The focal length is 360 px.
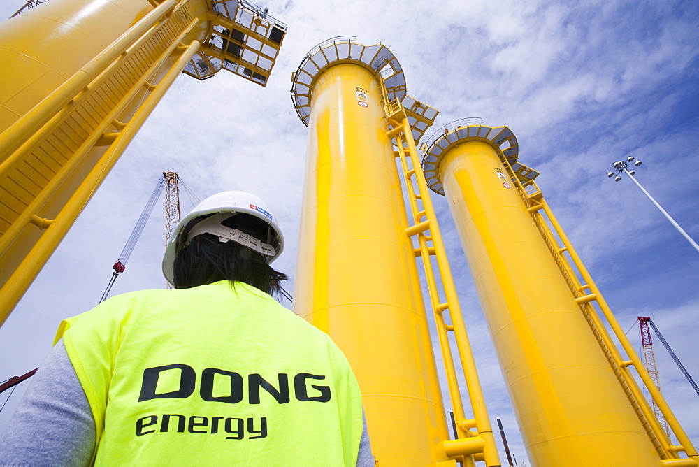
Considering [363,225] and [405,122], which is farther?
[405,122]

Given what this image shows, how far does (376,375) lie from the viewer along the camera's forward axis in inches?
169

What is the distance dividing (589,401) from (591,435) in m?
0.70

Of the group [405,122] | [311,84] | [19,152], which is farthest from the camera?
[311,84]

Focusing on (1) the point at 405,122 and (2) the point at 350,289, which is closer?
(2) the point at 350,289

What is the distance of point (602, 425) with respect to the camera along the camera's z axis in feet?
25.2

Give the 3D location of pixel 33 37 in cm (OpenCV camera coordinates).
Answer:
(-398, -248, 451)

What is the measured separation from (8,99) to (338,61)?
8304mm

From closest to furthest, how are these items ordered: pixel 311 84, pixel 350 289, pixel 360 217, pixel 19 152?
1. pixel 19 152
2. pixel 350 289
3. pixel 360 217
4. pixel 311 84

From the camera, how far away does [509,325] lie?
34.2 feet

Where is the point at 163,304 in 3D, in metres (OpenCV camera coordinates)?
(-0.62, 0.24, 1.19)

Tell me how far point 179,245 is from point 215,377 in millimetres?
1230

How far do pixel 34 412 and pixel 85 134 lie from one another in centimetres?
549

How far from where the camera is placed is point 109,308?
108 cm

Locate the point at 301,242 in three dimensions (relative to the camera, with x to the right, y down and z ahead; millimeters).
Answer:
(-895, 176, 6672)

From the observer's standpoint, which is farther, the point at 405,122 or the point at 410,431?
the point at 405,122

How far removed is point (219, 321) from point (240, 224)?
0.93 m

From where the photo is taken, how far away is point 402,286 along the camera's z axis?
5457 mm

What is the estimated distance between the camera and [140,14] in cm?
663

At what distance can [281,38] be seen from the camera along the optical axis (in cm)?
1214

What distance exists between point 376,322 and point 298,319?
3392mm

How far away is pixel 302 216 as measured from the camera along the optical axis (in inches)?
283

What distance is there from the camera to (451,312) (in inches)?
185
